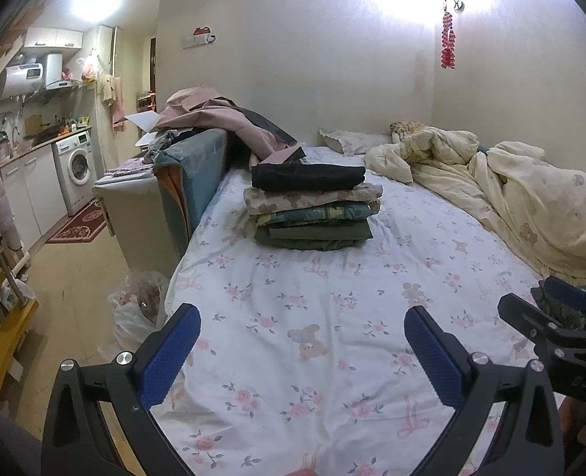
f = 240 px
What is the depth value of the spot at pixel (315, 326)?
approximately 0.360 metres
Distance of the spot at pixel (304, 339) from the lens?
approximately 0.337 metres
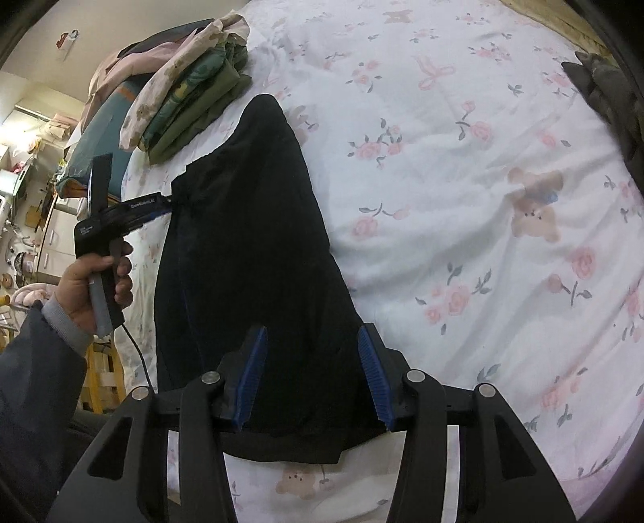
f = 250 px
What is the depth value of the spot at pixel (129, 324)?
approximately 0.331 metres
Distance of the spot at pixel (432, 258) from the lens?
approximately 0.153 metres
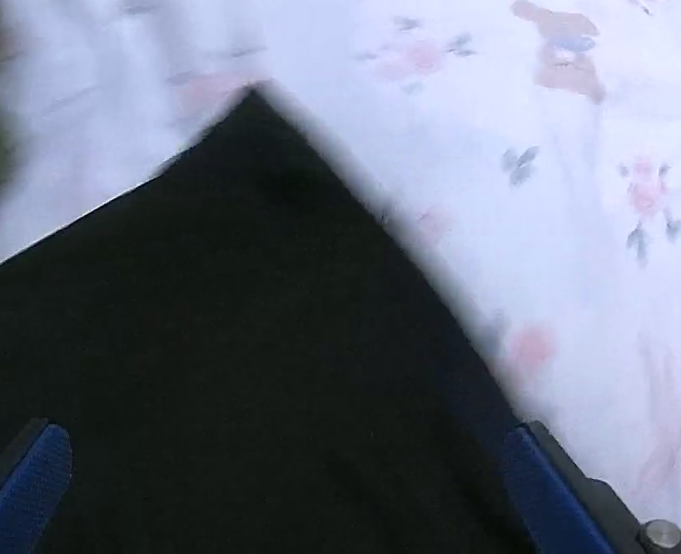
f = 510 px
What is the depth value of the spot at pixel (251, 405)?
approximately 0.171 metres
Distance of the spot at pixel (37, 249) from the lens?
approximately 0.183 metres
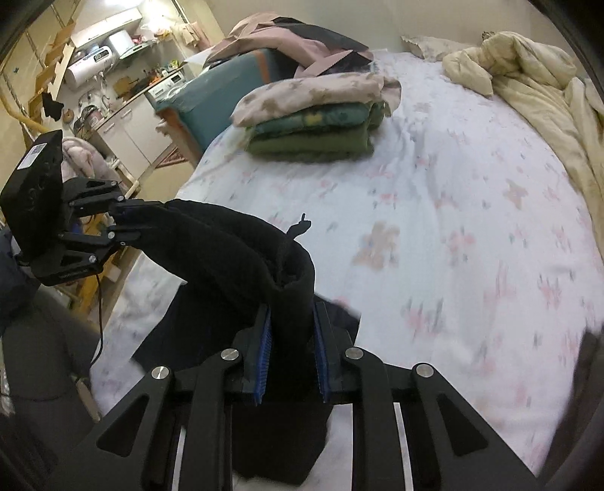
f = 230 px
What is the depth value of the spot at pixel (223, 114)?
approximately 0.572 metres
Distance of the spot at pixel (119, 150) from the lens?
approximately 1.654 metres
